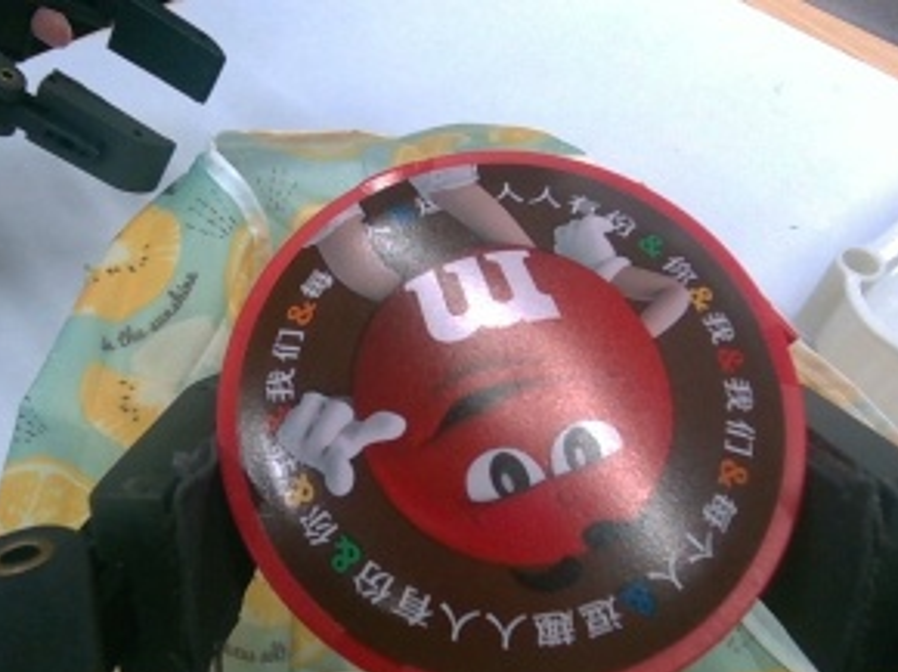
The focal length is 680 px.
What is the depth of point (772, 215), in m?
0.30
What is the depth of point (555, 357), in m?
0.08
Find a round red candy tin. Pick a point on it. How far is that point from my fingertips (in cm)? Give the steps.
Where the fingertips would meet: pixel (485, 410), depth ~ 11.2 cm
Round red candy tin: pixel (512, 410), depth ~ 7.6 cm
Ahead = object depth - fingertip depth = 7.6 - 11.2 = -3.6 cm
Right of the fingertips ~ 0.0 cm
Down from the fingertips ~ -0.2 cm
Straight-line distance = sqrt(ahead**2 + right**2 + down**2) = sqrt((-3.6)**2 + 0.0**2 + (-0.2)**2) = 3.6 cm
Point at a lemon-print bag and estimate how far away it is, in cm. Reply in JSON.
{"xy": [143, 336], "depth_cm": 19.8}
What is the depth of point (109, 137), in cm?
20.9
